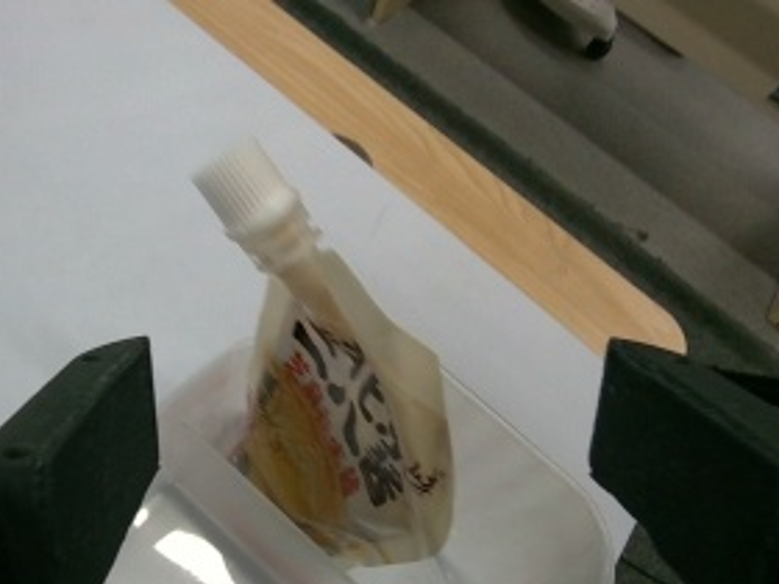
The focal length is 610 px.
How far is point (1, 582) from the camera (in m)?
0.07
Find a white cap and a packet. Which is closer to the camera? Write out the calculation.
White cap: at (254, 201), depth ≈ 12.8 cm
Packet: at (343, 451), depth ≈ 17.0 cm
Comparison: 12.8 < 17.0
Answer: white cap
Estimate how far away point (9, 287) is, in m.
0.27
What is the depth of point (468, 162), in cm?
42.3
